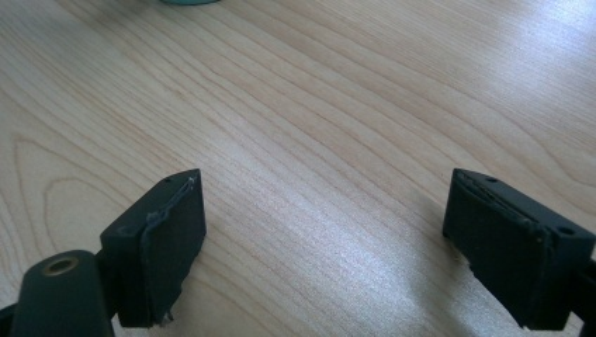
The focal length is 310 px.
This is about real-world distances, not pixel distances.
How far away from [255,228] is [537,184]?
0.102m

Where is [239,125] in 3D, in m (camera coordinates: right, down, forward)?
(-0.023, -0.017, 0.124)

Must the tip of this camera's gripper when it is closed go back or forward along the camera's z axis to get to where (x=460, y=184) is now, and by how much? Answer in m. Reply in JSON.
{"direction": "back", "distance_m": 0.034}

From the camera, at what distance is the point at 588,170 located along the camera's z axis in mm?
112

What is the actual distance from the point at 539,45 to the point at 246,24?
0.465 ft

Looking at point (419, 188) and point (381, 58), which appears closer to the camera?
point (419, 188)

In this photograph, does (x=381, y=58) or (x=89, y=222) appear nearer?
(x=89, y=222)

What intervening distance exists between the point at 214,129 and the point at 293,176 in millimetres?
38

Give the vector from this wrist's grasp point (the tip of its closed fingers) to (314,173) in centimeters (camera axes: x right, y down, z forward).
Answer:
(-0.3, -0.5, 0.1)

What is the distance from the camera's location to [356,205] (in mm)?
107

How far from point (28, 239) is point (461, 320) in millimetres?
141

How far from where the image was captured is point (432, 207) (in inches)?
4.17

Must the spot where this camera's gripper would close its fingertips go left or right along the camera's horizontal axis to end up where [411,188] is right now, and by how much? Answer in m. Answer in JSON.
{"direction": "right", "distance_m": 0.032}

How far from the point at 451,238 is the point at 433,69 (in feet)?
0.261

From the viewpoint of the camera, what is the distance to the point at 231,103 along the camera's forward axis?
129 millimetres

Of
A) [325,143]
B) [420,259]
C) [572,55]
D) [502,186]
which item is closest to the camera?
[502,186]

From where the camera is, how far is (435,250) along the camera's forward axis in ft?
0.324

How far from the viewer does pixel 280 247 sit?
10.0 centimetres

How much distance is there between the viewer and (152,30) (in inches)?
6.04

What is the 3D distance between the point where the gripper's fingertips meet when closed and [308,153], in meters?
0.014

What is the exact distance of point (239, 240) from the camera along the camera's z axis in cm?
10.1

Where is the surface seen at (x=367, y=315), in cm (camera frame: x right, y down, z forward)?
(2.1, 4.4, 9.0)

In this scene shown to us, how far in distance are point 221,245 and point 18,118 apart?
10.6 cm

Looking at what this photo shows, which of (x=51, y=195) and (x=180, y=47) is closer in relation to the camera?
(x=51, y=195)

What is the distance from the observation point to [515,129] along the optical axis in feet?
0.398

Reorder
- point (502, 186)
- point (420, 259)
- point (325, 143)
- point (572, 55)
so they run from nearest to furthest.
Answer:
point (502, 186)
point (420, 259)
point (325, 143)
point (572, 55)

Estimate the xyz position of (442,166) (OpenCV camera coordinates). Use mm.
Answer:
(54, -1, 114)
